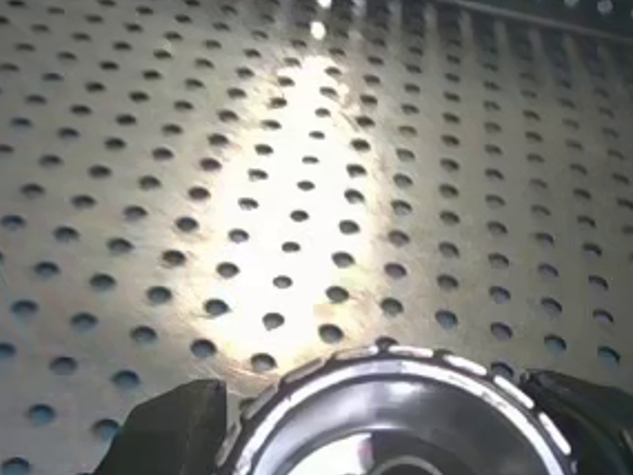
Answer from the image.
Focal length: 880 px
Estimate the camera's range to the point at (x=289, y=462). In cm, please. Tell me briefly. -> The range from the camera to the point at (x=289, y=462) is 8.7 centimetres.
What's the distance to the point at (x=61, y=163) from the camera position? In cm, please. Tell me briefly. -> The point at (x=61, y=163) appears at a camera distance of 25.5 centimetres.
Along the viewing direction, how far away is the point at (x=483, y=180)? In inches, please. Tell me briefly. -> Looking through the camera, the point at (x=483, y=180) is about 10.9 inches away.
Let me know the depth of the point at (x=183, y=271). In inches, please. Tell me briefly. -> The point at (x=183, y=271) has a depth from the camera of 8.9 inches.
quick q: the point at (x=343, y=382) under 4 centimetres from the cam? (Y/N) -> N
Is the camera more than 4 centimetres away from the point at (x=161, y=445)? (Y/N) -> Y
